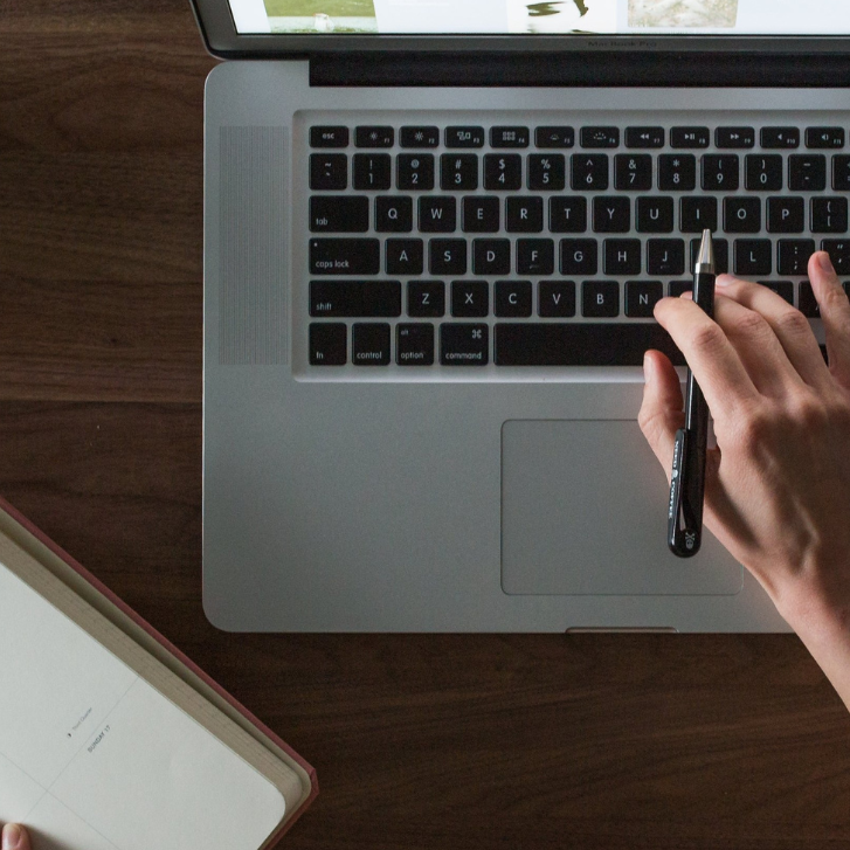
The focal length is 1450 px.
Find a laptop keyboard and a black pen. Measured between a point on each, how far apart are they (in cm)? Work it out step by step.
Laptop keyboard: pixel (602, 236), depth: about 63.0 cm
Black pen: pixel (691, 430), depth: about 57.9 cm
Difference across the image: about 9.2 cm
Depth difference = 63.0 - 57.9 = 5.1 cm
Straight-line distance = sqrt(difference across the image^2 + depth difference^2) = sqrt(9.2^2 + 5.1^2) = 10.5 cm
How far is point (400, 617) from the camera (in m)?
0.630
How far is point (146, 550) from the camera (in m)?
0.651
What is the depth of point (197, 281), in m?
0.653
